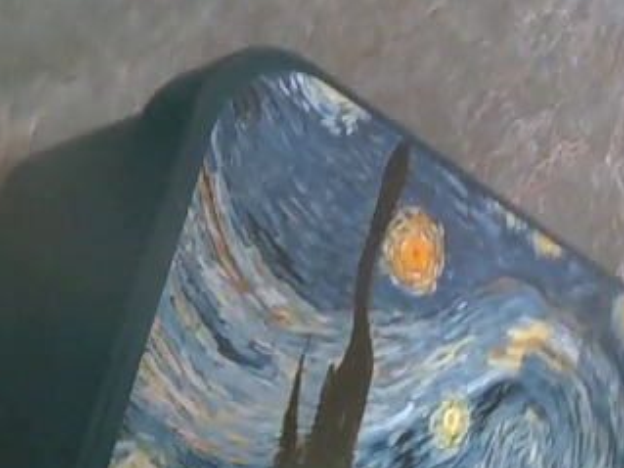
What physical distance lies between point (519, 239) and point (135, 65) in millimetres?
92

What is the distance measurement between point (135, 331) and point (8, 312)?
42mm

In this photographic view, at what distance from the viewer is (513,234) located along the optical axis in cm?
13.0

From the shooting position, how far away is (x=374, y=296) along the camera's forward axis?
0.106 m

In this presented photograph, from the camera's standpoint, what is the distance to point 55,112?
0.158 meters

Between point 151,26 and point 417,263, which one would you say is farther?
point 151,26

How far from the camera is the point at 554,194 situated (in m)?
0.276

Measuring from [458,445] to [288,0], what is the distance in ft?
0.420

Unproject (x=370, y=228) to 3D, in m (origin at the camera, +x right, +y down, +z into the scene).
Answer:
(0.008, -0.001, 0.106)

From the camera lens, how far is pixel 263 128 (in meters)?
0.096

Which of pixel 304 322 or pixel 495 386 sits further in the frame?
pixel 495 386

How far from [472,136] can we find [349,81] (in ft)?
0.178

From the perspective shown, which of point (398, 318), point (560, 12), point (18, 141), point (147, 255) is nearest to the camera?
point (147, 255)

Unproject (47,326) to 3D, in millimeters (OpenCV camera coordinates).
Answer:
(-35, 12, 102)

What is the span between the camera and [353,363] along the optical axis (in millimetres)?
102

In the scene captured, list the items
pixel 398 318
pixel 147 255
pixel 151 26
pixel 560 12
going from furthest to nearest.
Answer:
1. pixel 560 12
2. pixel 151 26
3. pixel 398 318
4. pixel 147 255

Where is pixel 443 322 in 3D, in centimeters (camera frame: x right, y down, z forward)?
(2.0, 1.3, 11.5)

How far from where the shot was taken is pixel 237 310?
0.092 meters

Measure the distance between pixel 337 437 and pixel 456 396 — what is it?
0.025 metres

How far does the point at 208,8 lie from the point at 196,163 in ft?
0.344

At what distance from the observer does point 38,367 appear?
0.099 metres

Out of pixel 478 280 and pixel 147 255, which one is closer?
pixel 147 255

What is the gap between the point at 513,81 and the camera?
264 millimetres
